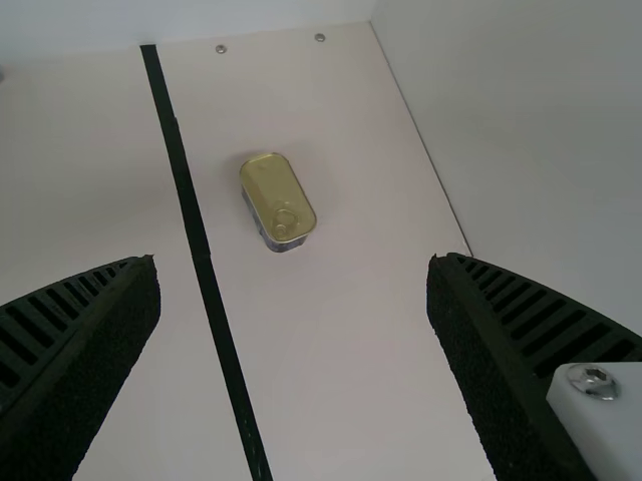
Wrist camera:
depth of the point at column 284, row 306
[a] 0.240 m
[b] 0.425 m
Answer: b
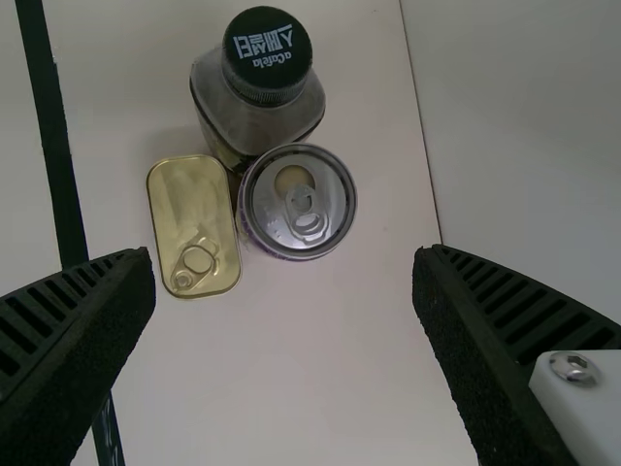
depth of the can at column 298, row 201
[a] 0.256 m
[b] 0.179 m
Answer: b
